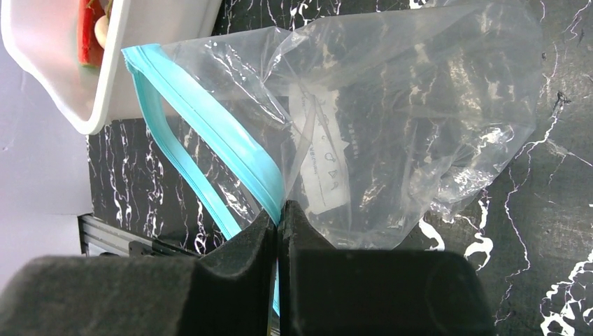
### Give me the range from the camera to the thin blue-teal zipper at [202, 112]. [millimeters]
120 millimeters

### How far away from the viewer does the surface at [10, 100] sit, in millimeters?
597 millimeters

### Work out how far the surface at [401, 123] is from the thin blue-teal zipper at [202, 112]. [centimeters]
23.1 centimeters

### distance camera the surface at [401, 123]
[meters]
0.301 meters

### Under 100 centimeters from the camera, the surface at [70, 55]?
Yes

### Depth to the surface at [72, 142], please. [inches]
26.9 inches

